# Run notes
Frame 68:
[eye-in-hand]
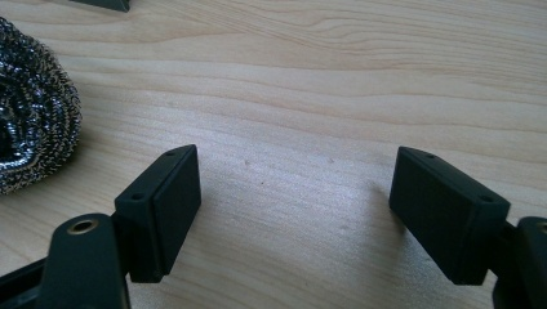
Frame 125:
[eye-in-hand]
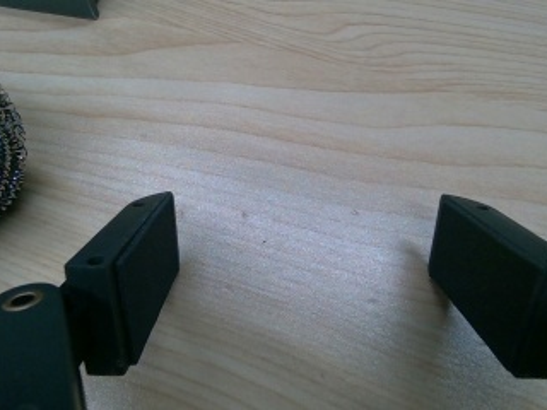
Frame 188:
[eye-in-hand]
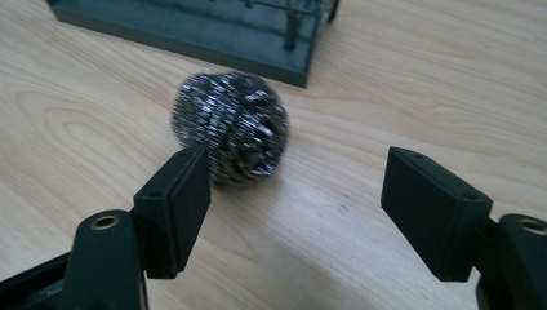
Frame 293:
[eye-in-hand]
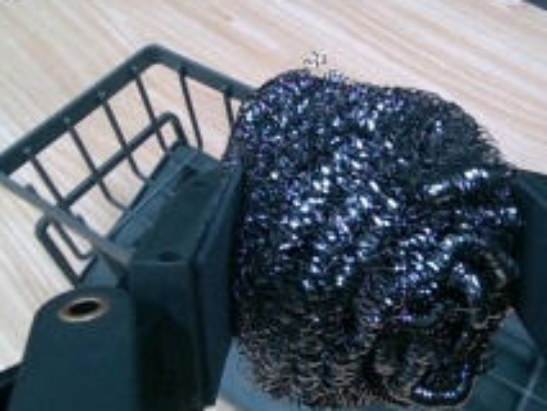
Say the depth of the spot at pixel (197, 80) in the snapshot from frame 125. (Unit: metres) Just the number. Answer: 0.138
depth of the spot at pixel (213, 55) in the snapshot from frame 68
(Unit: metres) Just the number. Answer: 0.139
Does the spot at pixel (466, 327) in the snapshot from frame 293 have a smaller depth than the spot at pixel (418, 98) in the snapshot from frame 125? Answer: Yes.
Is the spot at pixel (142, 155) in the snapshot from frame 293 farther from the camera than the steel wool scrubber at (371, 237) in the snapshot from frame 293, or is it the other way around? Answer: spot at pixel (142, 155) in the snapshot from frame 293
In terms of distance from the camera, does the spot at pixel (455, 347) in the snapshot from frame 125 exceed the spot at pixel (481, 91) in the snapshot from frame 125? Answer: No.
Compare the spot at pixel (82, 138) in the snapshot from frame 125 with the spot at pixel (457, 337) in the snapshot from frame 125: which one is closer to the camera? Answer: spot at pixel (457, 337) in the snapshot from frame 125
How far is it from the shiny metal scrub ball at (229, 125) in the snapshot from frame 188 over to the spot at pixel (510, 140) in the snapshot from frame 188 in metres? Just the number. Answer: 0.187
